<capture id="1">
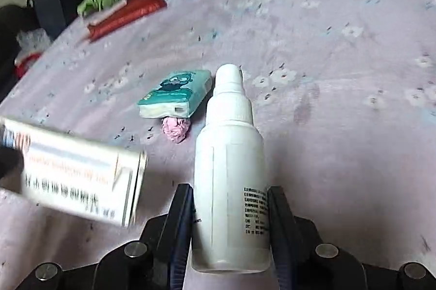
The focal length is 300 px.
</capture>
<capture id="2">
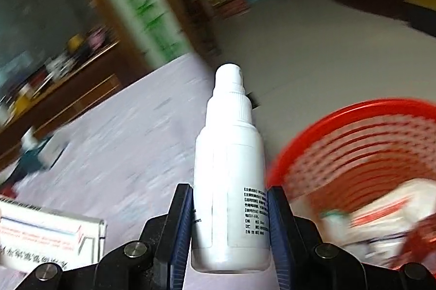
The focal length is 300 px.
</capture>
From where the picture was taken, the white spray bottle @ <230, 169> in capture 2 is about 4.4 inches away.
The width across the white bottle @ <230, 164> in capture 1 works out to 1.1 inches.
